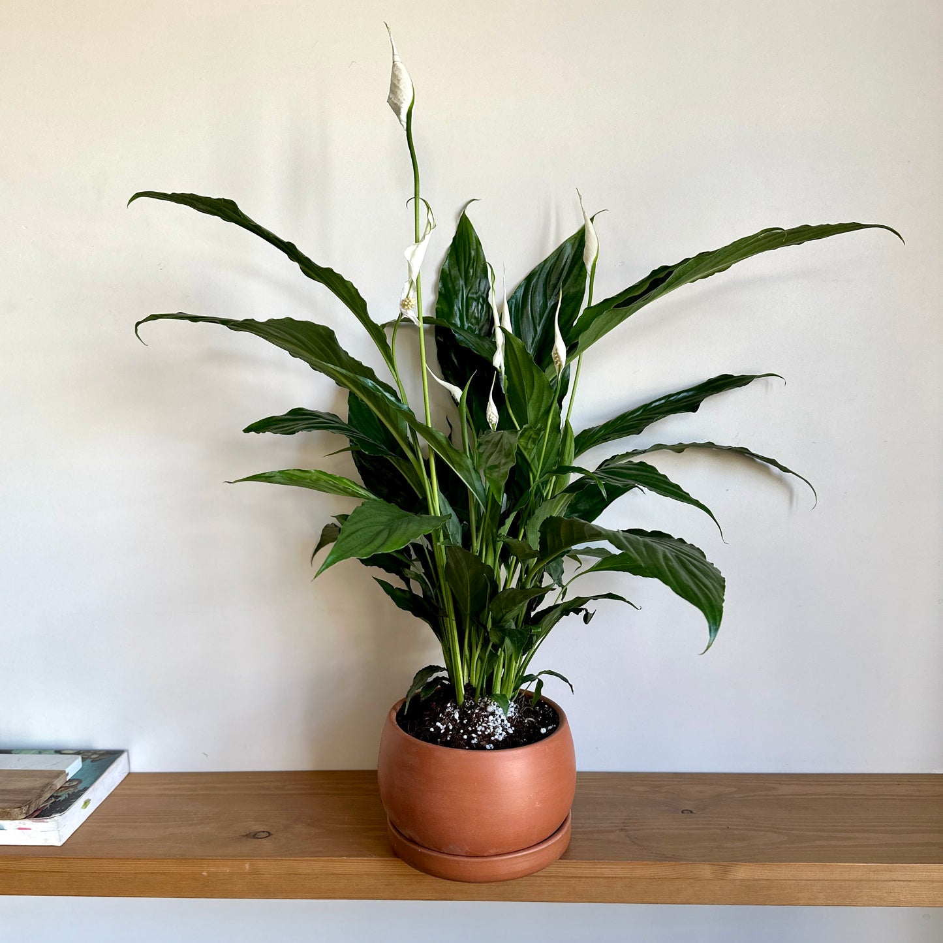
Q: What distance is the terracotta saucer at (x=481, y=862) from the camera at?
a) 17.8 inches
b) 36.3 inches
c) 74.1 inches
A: b
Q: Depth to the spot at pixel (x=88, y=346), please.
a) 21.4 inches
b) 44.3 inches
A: b
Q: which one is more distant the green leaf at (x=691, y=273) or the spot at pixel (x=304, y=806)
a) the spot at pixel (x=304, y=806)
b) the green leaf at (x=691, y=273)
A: a
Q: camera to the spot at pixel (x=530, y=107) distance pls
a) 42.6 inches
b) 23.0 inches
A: a
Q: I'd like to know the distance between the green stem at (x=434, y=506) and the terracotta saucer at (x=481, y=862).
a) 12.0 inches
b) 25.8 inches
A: a
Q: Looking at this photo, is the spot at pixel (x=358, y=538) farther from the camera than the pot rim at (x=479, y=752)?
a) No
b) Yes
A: a
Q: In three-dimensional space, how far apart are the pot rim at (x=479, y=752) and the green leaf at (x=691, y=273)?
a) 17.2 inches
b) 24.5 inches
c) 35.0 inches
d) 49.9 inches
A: a
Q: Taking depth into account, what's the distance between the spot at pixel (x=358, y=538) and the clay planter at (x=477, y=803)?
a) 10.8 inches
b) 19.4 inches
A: a
